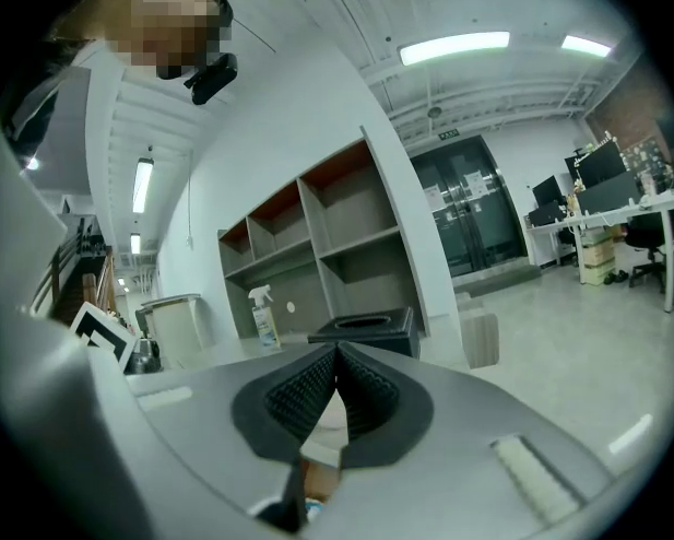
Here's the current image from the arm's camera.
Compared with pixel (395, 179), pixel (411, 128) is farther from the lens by 58.1 inches.
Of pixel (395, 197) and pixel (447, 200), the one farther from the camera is pixel (447, 200).
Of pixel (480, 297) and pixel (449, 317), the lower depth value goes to pixel (449, 317).
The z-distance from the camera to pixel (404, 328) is 9.5 inches.
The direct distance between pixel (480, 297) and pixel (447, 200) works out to 67.4 inches.
